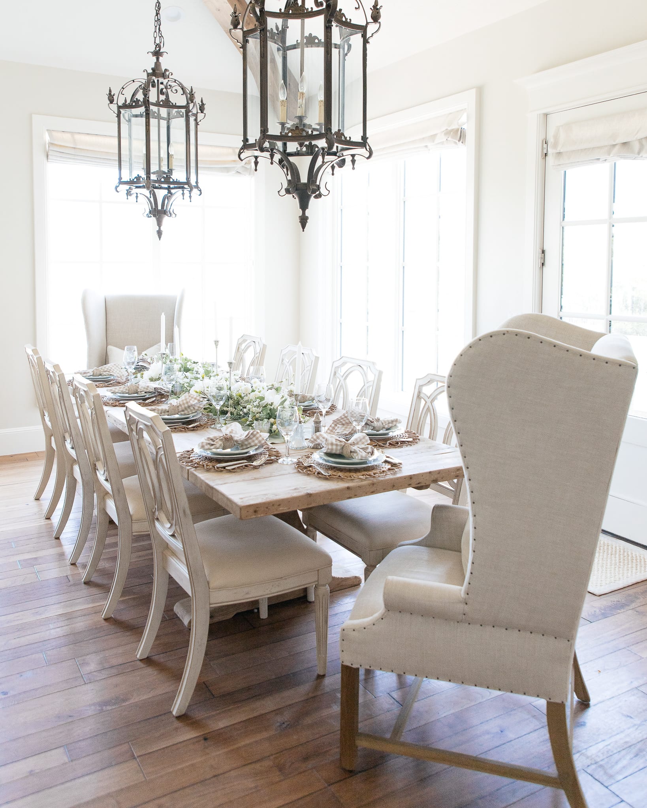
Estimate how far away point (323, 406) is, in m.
2.68
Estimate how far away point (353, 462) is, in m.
2.21
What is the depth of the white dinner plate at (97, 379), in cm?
385.6
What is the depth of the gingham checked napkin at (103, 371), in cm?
400.4
